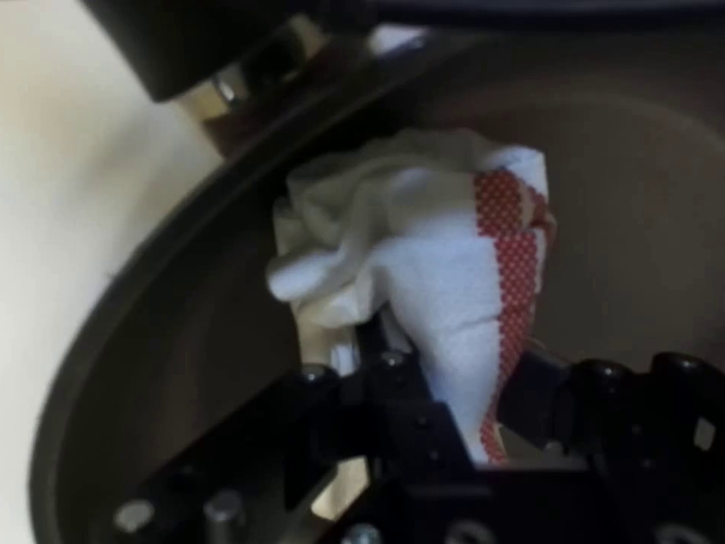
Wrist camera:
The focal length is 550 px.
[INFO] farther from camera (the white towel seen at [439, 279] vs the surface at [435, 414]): The white towel seen at [439, 279].
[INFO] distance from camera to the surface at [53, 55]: 0.134 m.
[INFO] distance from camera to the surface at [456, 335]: 0.133 m.
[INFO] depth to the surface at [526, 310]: 0.137 m.
